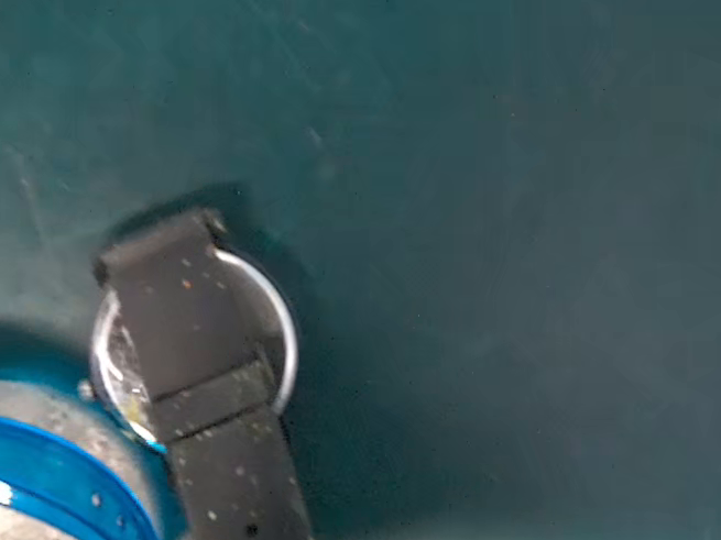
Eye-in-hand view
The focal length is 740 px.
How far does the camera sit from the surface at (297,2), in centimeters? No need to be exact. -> The surface at (297,2) sits about 14 centimeters away.
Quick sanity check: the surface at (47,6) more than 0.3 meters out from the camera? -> no
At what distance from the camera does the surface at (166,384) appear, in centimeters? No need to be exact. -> Somewhere near 13 centimeters.
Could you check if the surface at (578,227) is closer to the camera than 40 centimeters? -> yes
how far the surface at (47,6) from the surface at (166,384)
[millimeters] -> Roughly 69 millimeters.
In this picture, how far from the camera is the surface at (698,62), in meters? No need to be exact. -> I'd estimate 0.16 meters.
